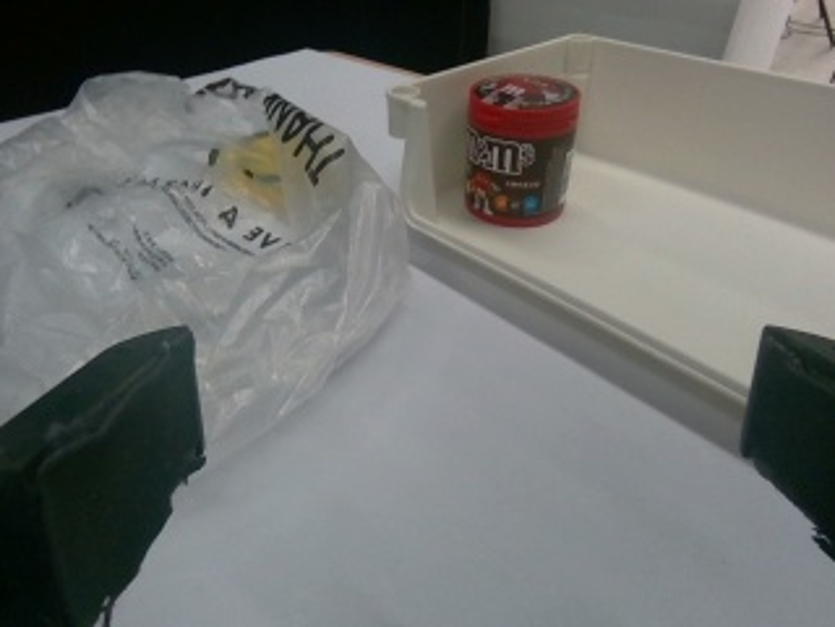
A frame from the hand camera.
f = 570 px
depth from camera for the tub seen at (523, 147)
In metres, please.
Approximately 0.314 m
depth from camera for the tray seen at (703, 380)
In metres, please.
Approximately 0.232 m
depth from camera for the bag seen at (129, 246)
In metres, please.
Approximately 0.319 m
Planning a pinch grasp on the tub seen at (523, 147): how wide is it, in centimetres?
Approximately 5.8 cm
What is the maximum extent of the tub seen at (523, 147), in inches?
Approximately 3.4 in
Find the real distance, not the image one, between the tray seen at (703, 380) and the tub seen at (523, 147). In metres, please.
Approximately 0.156 m
